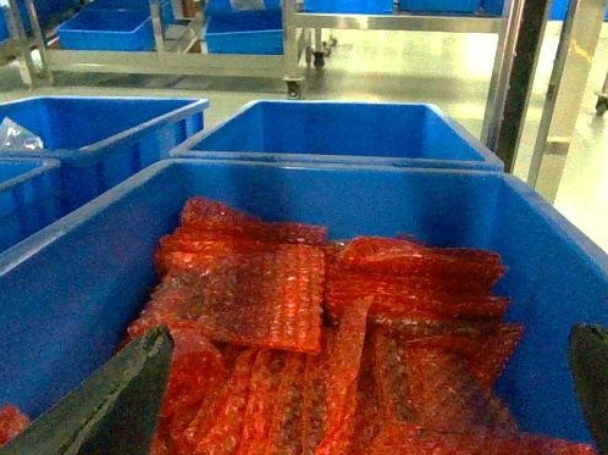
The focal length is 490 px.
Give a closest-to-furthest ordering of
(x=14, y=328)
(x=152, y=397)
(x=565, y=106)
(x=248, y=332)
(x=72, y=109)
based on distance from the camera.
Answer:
(x=152, y=397) < (x=14, y=328) < (x=248, y=332) < (x=565, y=106) < (x=72, y=109)

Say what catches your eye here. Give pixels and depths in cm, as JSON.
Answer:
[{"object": "steel post", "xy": [529, 42], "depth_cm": 69.6}]

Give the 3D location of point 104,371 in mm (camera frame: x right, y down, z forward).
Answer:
(-34, 25, 84)

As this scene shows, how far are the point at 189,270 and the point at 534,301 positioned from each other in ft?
0.893

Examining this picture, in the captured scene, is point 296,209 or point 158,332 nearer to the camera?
point 158,332

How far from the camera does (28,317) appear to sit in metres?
0.278

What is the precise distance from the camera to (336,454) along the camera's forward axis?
259mm

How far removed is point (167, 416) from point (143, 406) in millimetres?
216

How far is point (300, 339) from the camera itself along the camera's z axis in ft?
1.096

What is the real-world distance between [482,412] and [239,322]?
0.175 m

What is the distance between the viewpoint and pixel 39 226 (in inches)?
18.91

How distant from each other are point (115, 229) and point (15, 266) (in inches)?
4.21

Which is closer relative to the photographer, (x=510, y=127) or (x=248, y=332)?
(x=248, y=332)

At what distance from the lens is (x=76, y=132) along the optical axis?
1.016 m

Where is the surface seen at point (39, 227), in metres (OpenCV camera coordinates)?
(-0.253, 0.000, 0.480)

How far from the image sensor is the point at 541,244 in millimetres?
362

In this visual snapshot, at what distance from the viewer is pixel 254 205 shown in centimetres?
50.3

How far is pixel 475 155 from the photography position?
57.3 cm
